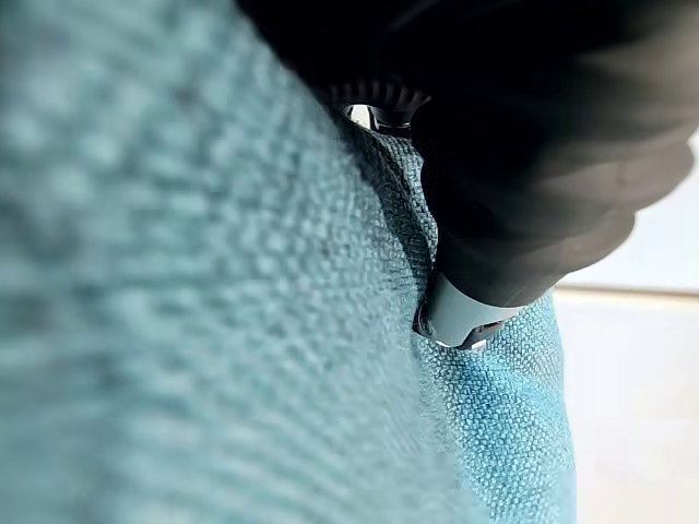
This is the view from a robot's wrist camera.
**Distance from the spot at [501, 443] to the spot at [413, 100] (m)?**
0.104 m

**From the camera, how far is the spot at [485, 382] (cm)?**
11.3 cm

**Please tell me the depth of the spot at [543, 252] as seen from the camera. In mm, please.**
68 mm

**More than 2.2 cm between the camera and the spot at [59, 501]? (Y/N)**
Y

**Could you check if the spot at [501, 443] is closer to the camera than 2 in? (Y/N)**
N

